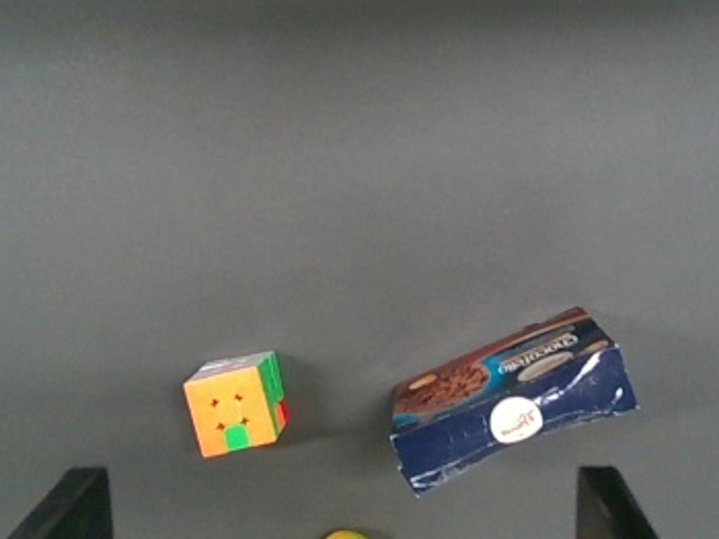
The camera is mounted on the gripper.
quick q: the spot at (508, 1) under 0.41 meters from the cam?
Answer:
Nope
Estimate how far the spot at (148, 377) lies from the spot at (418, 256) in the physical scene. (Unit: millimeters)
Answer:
226
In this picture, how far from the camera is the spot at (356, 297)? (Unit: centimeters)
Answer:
62.4
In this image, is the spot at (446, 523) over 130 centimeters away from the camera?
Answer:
Nope
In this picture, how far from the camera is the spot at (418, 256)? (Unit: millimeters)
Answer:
618
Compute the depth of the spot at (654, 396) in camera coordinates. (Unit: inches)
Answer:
24.4
